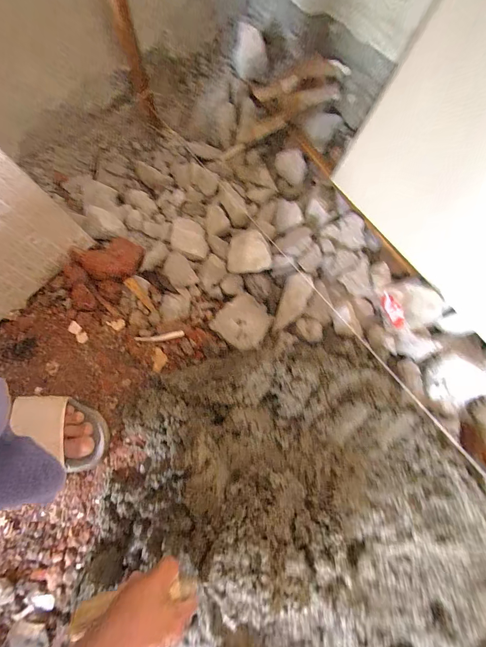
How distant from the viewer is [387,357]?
51.7 centimetres

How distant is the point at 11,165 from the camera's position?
1.376 feet

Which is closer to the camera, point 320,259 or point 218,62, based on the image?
point 320,259

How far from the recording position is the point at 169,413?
0.453 m

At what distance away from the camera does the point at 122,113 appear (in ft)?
2.093

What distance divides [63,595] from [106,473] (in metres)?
0.174

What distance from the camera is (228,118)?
652 mm

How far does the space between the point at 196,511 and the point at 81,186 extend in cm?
65.4

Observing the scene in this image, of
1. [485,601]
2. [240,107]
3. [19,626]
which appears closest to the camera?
[485,601]

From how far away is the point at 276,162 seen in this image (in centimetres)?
61.1

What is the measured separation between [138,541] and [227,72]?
2.943 ft

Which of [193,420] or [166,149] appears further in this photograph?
[166,149]

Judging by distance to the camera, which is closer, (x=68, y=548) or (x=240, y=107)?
(x=68, y=548)

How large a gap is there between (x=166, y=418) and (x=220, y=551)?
0.186 metres

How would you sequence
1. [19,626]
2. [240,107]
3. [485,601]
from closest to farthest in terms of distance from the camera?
[485,601], [19,626], [240,107]

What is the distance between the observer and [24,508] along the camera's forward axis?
18.08 inches

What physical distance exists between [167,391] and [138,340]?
114 mm

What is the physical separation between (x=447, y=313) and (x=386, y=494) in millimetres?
322

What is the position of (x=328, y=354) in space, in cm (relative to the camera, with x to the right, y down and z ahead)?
(14.0, 5.1, 47.8)

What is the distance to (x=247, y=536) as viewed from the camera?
35.8 centimetres

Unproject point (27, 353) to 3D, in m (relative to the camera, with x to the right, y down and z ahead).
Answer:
(-0.373, 0.052, 0.508)

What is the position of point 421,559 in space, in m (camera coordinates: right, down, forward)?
(0.254, 0.336, 0.418)

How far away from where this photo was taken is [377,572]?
0.406 m
